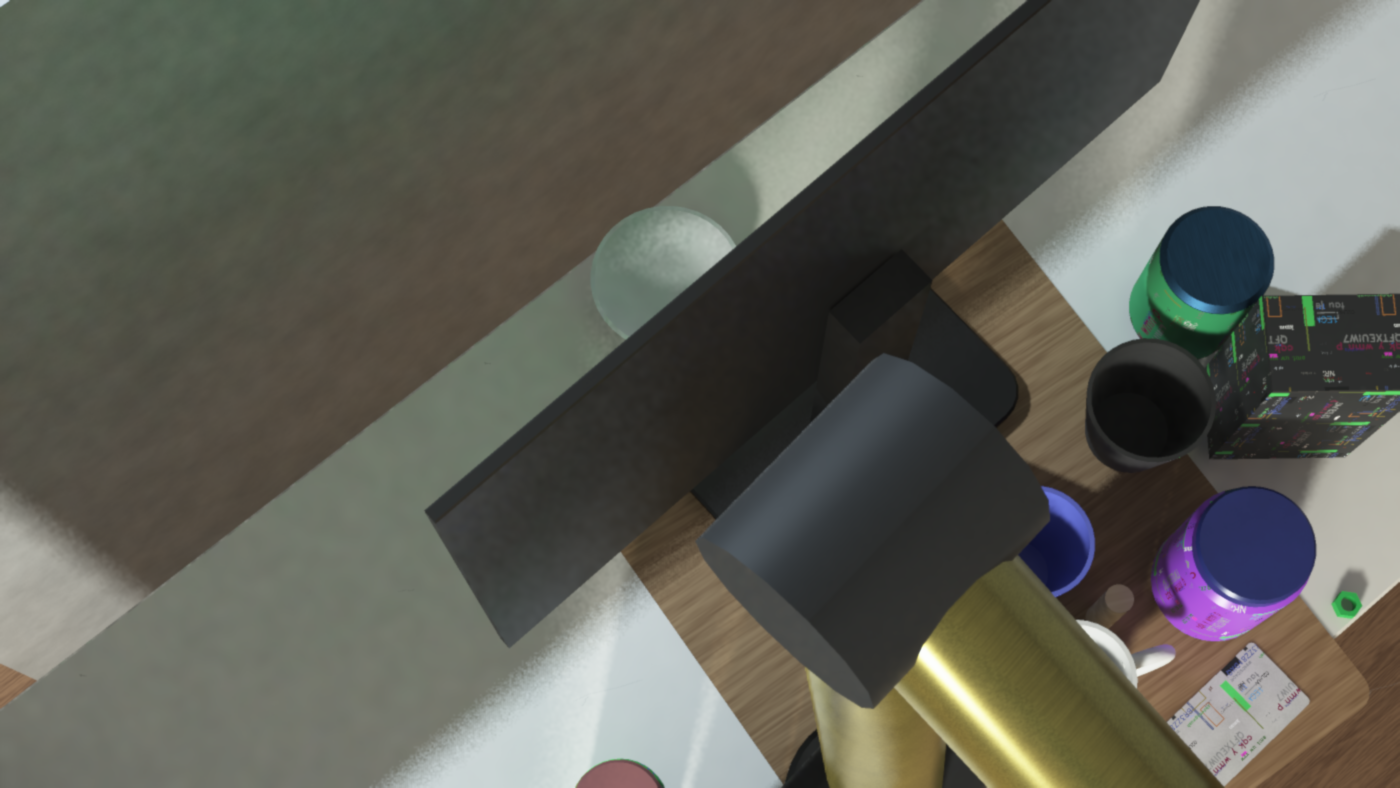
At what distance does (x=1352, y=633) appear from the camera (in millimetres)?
2001

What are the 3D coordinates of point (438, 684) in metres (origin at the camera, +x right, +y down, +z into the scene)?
(-0.173, 0.192, 1.354)

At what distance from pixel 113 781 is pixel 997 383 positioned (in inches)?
25.31

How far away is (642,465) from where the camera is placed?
1.098 m

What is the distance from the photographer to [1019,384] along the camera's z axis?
1.409 metres

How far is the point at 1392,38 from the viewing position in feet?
4.859

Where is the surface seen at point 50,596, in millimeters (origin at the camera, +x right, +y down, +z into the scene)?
(-564, 176, 1782)

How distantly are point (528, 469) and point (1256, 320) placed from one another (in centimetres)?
54.4

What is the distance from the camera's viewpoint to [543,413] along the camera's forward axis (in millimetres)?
907

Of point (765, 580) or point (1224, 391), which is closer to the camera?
point (765, 580)

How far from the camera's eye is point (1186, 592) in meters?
1.289

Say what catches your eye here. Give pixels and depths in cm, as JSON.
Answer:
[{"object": "box", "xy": [1306, 377], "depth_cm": 124.0}, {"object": "nut", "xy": [1352, 599], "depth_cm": 136.1}]

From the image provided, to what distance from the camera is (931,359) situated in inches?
55.26

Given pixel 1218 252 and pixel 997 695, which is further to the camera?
pixel 1218 252

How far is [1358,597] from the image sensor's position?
135.8 cm

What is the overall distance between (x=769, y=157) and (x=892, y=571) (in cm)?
79.3

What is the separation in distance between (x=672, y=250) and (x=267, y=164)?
0.940 ft

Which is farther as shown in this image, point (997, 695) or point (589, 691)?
point (589, 691)
